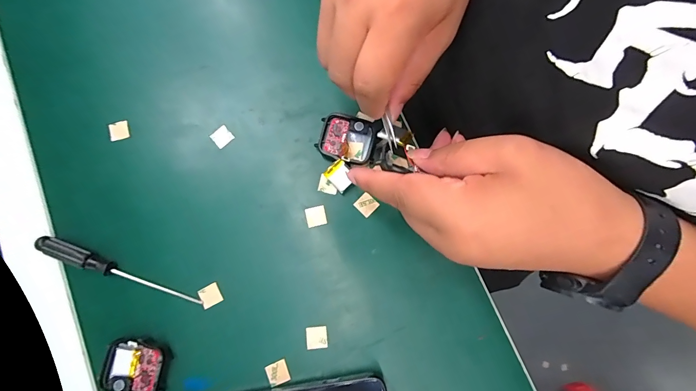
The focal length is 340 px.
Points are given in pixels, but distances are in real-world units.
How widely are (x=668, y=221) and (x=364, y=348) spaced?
0.20 meters

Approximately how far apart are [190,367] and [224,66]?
24.7 cm

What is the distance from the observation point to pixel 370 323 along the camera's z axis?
25.6 centimetres

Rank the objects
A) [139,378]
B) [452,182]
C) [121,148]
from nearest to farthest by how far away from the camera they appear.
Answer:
[452,182] → [139,378] → [121,148]

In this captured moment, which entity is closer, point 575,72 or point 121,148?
point 575,72

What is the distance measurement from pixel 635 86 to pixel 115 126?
357 mm

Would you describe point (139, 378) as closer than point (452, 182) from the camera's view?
No

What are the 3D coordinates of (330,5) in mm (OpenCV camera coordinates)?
(-10, -109, 193)

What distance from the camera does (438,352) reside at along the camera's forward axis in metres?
0.26

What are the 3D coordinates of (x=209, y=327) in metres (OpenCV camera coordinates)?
(-0.106, 0.101, 0.258)

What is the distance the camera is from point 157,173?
0.908 feet

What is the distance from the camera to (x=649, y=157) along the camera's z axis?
17.1 centimetres

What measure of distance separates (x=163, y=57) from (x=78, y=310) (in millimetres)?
219

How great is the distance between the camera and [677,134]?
158mm

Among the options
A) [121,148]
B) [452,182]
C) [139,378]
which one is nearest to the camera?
[452,182]

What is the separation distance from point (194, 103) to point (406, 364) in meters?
0.27

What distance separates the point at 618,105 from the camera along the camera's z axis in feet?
0.57

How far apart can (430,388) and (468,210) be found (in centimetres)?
15.8

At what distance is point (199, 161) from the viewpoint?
0.915 ft

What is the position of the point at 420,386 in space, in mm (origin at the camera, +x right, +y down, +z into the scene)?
(54, 142, 252)

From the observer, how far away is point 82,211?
10.69 inches

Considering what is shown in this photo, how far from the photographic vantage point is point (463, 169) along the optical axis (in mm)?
200

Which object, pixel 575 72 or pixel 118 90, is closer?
pixel 575 72
